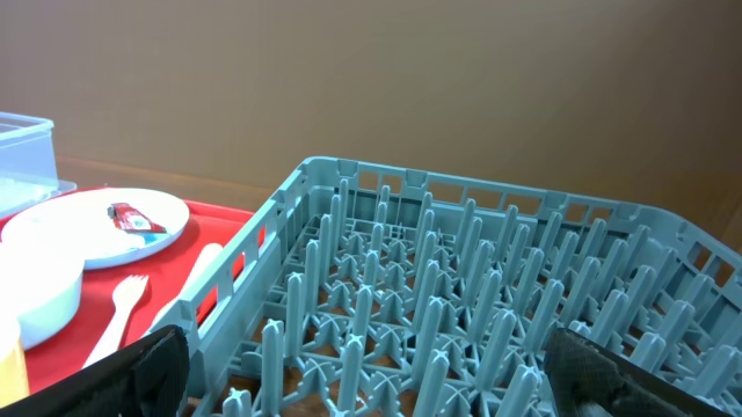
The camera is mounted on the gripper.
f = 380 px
<question>What horizontal-and-vertical displacement aligns the gripper with the red tray seen at (55, 359)?</question>
<answer>24.6 cm left / 15.9 cm down</answer>
<question>Looking at the image, is the fork seen at (130, 289) situated on the gripper's left or right?</question>
<answer>Left</answer>
<question>Along the approach vector, what's the offset from the TCP to the fork seen at (130, 289)?</question>
<answer>22.4 cm</answer>
<question>Depth reading at the red tray seen at (55, 359)?</question>
<answer>29.2 cm</answer>
